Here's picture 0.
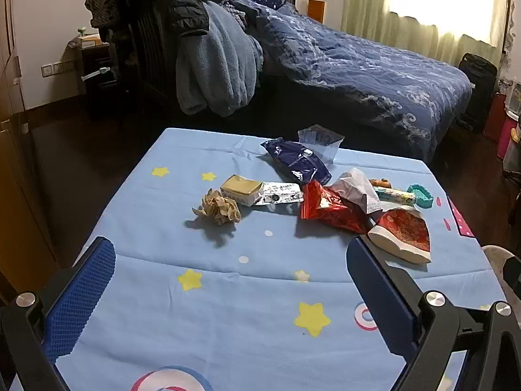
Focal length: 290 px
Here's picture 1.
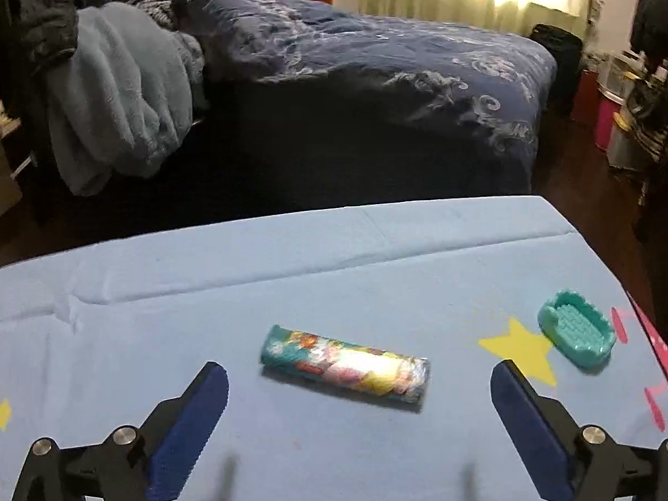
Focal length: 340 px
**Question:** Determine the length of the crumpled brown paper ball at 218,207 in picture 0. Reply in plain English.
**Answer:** Judging from the image, the crumpled brown paper ball at 218,207 in picture 0 is about 2.2 inches long.

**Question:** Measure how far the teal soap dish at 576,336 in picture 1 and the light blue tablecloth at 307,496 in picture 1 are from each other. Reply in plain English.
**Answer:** From the teal soap dish at 576,336 in picture 1 to the light blue tablecloth at 307,496 in picture 1 it is 6.6 inches.

